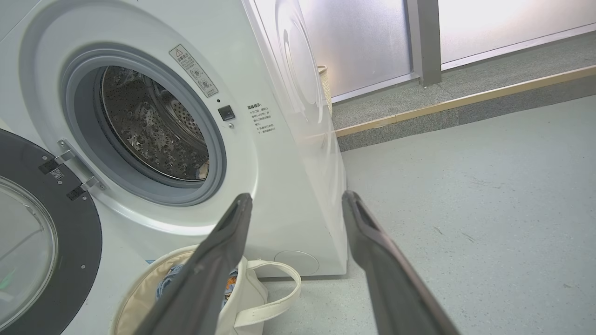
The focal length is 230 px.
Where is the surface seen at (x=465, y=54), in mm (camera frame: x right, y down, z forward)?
(852, -561, 1104)

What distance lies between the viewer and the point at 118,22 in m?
0.316

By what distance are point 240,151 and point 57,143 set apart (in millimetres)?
415

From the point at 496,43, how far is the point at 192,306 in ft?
5.061

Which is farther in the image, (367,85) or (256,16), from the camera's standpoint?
(367,85)

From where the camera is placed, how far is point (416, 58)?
1.141m

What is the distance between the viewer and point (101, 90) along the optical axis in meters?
0.479

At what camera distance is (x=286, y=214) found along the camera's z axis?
46.1cm

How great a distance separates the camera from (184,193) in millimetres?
528

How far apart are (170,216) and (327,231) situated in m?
0.386

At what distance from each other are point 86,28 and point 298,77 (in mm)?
340

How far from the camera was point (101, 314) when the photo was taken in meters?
0.749

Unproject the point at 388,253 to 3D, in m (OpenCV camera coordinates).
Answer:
(0.030, 0.028, 0.073)

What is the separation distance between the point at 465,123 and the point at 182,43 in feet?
3.589

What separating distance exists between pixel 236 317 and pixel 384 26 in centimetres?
136.3

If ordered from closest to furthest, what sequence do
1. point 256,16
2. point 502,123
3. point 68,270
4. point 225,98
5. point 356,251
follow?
point 356,251 < point 256,16 < point 225,98 < point 68,270 < point 502,123

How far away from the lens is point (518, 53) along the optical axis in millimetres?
1042

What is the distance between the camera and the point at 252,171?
17.04 inches

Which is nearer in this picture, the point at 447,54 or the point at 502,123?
the point at 502,123

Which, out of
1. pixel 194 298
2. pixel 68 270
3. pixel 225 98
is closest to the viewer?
pixel 194 298

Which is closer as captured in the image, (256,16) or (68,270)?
(256,16)

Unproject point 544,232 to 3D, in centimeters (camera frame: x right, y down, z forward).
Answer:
(58.0, 15.2, 49.8)

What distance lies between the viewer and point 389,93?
1200mm
